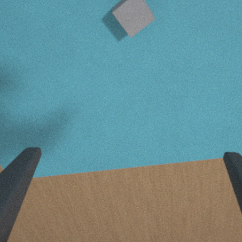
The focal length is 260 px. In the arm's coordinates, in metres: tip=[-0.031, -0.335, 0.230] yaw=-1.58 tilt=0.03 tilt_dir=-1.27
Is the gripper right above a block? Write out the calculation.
Block: pixel (133, 15)
Spot straight below the gripper: (130, 20)
Error right in the picture ≈ 0.004 m
Error up in the picture ≈ 0.006 m
Picture right, in the arm's axes = (cos(yaw), sin(yaw)) = (cos(-1.58), sin(-1.58)) = (-0.009, -1.000)
Picture up, in the arm's axes = (-sin(yaw), cos(yaw)) = (1.000, -0.009)
Move = error right * picture right + error up * picture up = 0.004 * (-0.009, -1.000) + 0.006 * (1.000, -0.009) = (0.006, -0.004) m
Target = tip + move = (-0.031, -0.335) + (0.006, -0.004) = (-0.025, -0.339) m
Length of the move = sqrt(0.006^2 + (-0.004)^2) = 0.007 m
Lined up (within 0.02 m)? 0.007 < 0.02, so yes
